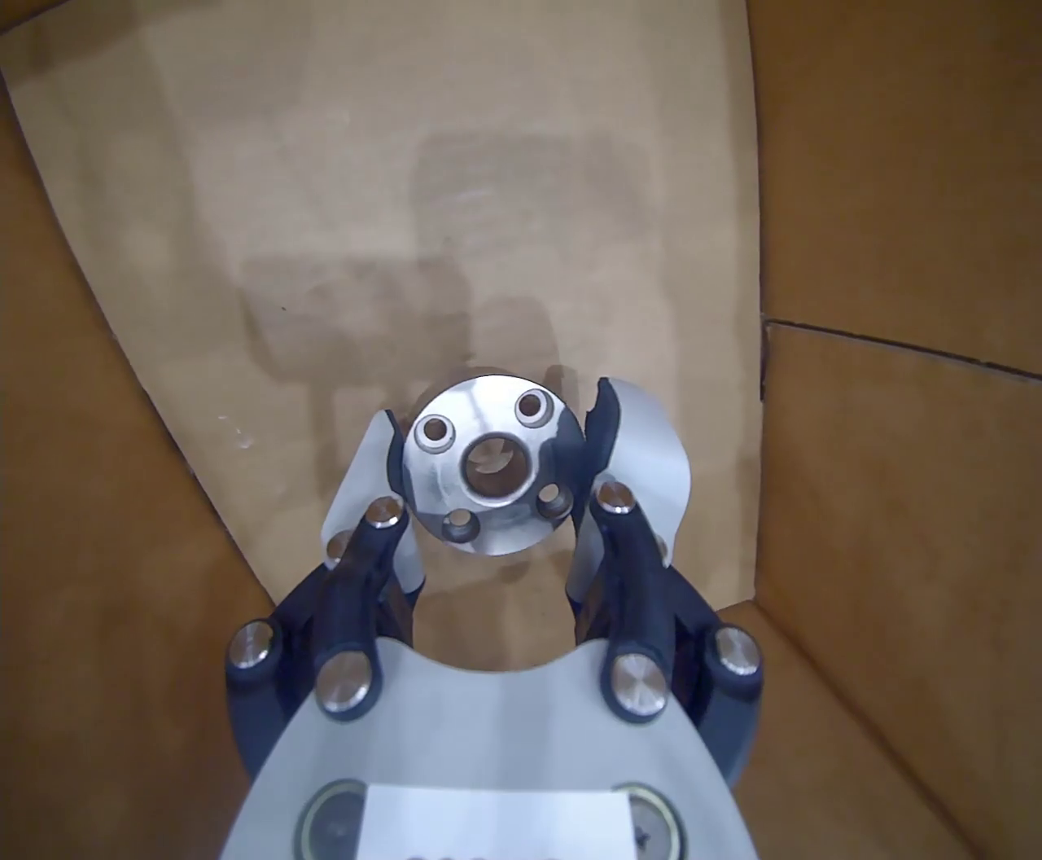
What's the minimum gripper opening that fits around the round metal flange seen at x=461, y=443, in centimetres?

I'd say 4.8 cm.

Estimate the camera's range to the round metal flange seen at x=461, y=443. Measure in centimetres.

Depth: 10.7 cm.

